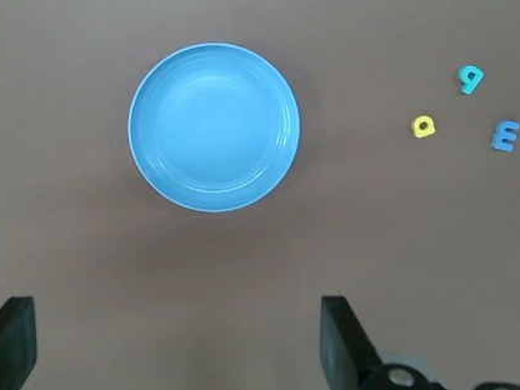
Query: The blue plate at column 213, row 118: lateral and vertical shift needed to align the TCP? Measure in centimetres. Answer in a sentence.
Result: Depth aside, aligning with the blue plate at column 213, row 118 needs a move of 1.3 cm right and 3.3 cm up.
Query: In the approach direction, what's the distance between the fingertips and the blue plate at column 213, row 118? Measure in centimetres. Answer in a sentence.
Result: The axial distance from the jaws to the blue plate at column 213, row 118 is 41.3 cm.
